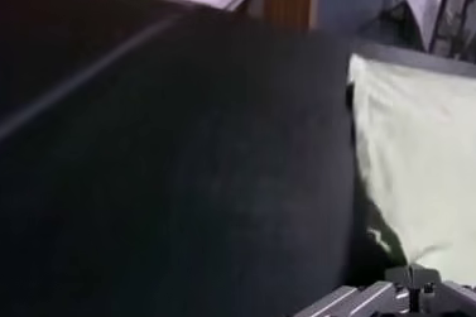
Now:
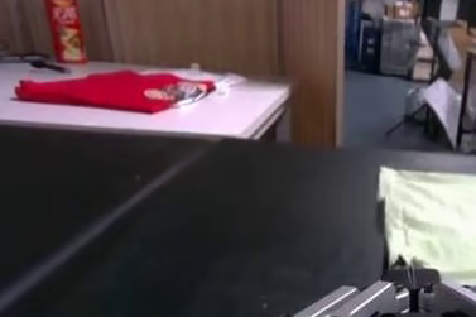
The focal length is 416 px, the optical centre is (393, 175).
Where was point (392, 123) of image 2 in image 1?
[367, 16]
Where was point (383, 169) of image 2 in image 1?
[354, 56]
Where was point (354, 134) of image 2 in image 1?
[326, 23]
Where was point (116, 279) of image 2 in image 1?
[115, 114]
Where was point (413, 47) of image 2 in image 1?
out of view
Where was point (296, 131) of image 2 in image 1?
[268, 10]
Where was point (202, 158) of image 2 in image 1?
[180, 21]
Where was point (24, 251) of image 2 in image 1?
[26, 82]
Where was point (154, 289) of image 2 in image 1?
[150, 126]
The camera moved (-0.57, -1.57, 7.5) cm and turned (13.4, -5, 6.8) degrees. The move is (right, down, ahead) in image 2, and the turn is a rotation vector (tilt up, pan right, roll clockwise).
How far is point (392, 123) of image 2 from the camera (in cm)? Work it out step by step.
Match in image 1: (367, 16)
Lens distortion: small
Corrected for the turn = (367, 16) rotated by (-13.4, 5, -6.8) degrees = (392, 122)
Parallax in y = 122 - 123 = -1 px, too small to triangulate
Estimated depth ≈ 383.2 cm
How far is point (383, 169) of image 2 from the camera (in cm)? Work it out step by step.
Match in image 1: (354, 56)
Lens distortion: small
Corrected for the turn = (354, 56) rotated by (-13.4, 5, -6.8) degrees = (384, 160)
Parallax in y = 160 - 169 = -9 px, too small to triangulate
Estimated depth ≈ 53.0 cm
